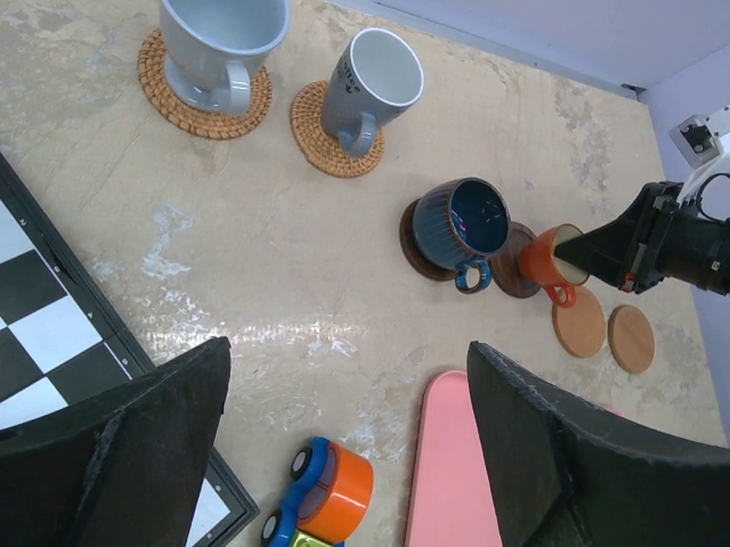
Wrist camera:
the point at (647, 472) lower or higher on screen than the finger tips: lower
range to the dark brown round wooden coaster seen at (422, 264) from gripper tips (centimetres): 29.9
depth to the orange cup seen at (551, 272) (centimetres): 46.0
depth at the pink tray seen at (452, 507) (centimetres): 40.7
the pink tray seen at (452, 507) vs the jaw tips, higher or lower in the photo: lower
